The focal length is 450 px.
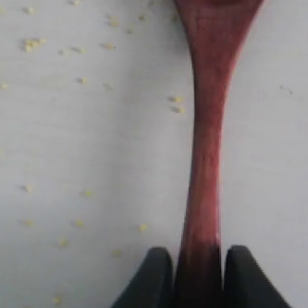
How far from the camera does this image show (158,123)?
0.458 ft

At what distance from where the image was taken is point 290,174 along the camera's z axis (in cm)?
13.5

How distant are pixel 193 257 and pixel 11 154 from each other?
6.8cm

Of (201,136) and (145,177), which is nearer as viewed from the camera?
(201,136)

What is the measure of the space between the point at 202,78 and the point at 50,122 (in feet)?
0.173

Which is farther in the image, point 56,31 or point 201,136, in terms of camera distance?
point 56,31

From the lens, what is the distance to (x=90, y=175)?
138 mm

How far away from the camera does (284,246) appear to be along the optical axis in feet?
0.431

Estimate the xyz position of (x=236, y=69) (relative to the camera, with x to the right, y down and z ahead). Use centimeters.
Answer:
(2.6, -2.6, 14.1)

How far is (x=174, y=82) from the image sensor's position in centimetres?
14.2

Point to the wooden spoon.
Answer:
[207, 95]

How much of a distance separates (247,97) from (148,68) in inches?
1.26

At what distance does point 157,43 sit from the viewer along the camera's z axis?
144 millimetres

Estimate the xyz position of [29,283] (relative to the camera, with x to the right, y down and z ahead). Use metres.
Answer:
(-0.035, 0.037, 0.134)

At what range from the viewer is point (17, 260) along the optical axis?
0.135 m

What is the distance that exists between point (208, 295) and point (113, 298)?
0.041 meters

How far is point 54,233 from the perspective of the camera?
0.446ft
